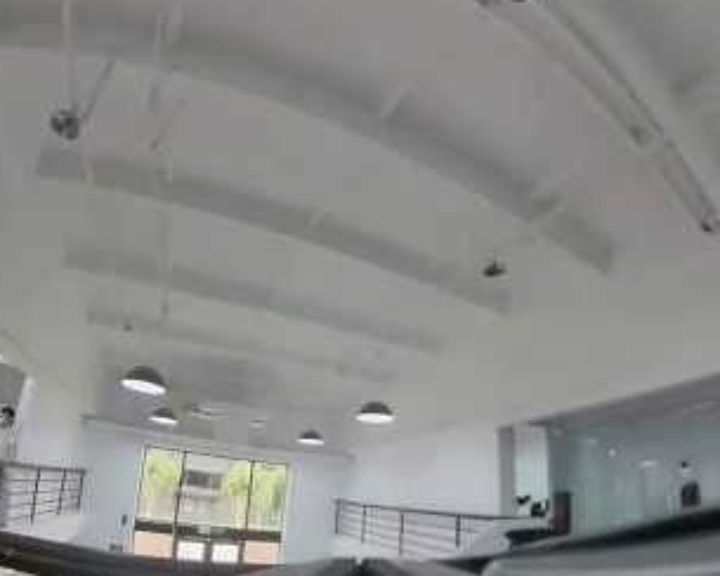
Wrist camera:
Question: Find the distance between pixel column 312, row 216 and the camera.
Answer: 355.1 cm

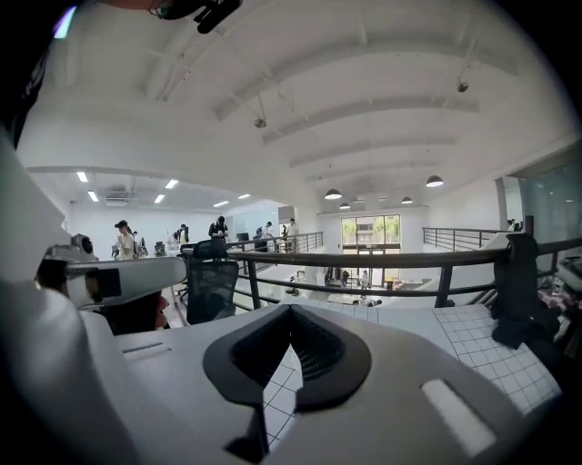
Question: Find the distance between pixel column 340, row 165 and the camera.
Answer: 449.9 cm

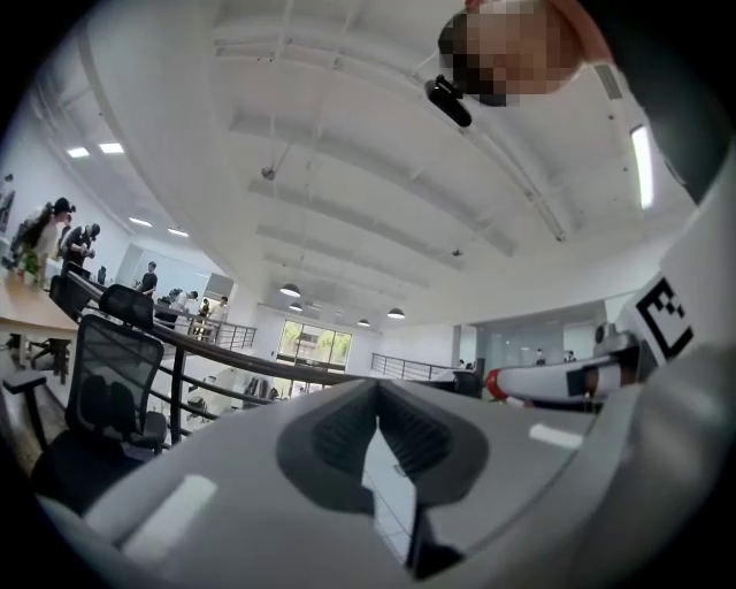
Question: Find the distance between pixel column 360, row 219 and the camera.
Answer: 346.1 cm

